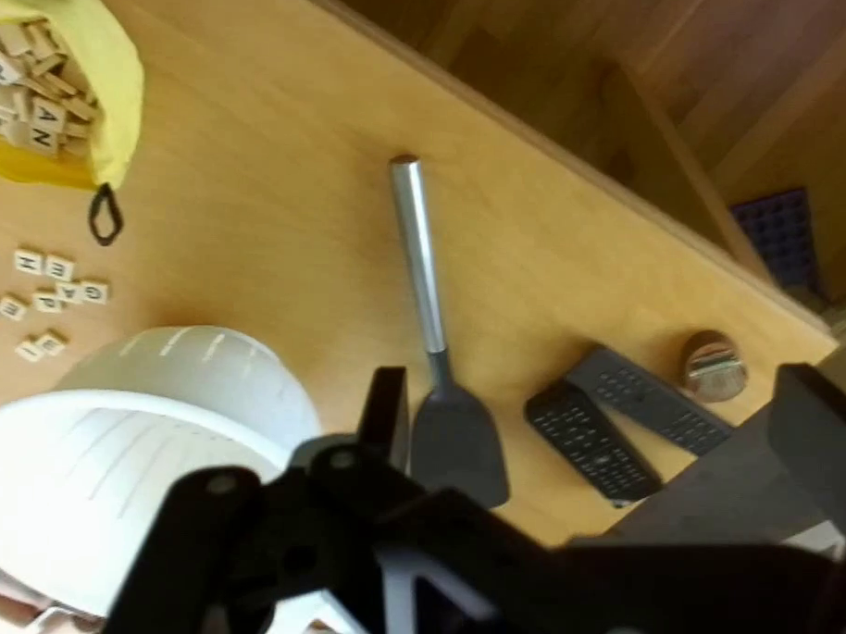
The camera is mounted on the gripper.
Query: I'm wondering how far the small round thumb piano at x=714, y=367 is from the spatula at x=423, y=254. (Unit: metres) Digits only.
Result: 0.267
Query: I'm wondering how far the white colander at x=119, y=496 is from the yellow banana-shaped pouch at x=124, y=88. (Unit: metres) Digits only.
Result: 0.347
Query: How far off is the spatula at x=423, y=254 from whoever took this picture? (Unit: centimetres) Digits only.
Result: 50.6
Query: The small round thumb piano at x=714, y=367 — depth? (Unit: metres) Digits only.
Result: 0.574
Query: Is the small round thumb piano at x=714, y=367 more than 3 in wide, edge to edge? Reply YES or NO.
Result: NO
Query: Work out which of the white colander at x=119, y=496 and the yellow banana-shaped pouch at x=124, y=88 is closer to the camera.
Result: yellow banana-shaped pouch
